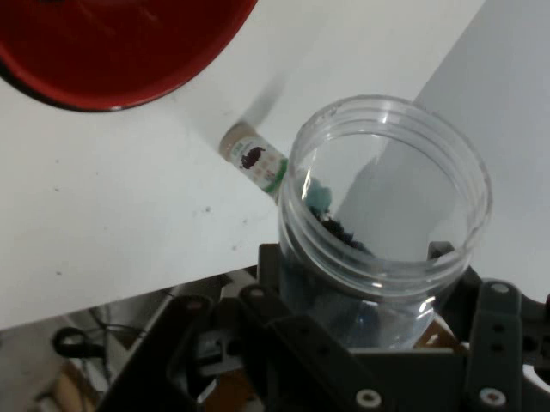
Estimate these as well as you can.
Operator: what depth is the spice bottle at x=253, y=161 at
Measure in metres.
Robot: Around 0.432 m
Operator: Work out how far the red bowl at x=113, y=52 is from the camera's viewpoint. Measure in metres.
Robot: Around 0.244 m
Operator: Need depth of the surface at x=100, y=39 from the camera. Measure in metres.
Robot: Around 0.245 m
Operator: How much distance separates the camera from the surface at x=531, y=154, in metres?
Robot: Around 0.862 m
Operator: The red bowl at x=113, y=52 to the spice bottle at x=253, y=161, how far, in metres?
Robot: Around 0.199 m
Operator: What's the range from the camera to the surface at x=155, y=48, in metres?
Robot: Around 0.254 m
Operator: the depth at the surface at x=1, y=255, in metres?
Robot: Around 0.331 m
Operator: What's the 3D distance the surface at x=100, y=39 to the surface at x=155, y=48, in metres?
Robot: Around 0.025 m
